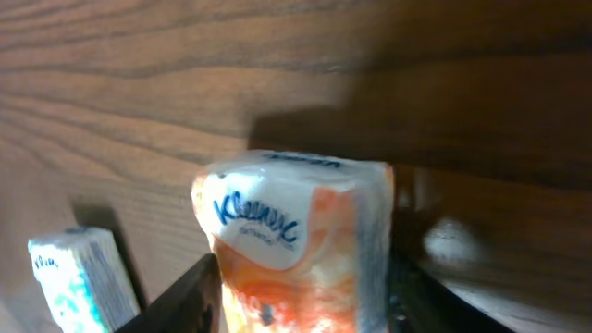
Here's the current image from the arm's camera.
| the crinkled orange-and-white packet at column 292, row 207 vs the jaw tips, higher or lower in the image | higher |
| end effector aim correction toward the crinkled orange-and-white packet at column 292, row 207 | 0.00 metres to the right and 0.03 metres up |
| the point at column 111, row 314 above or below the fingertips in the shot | below |
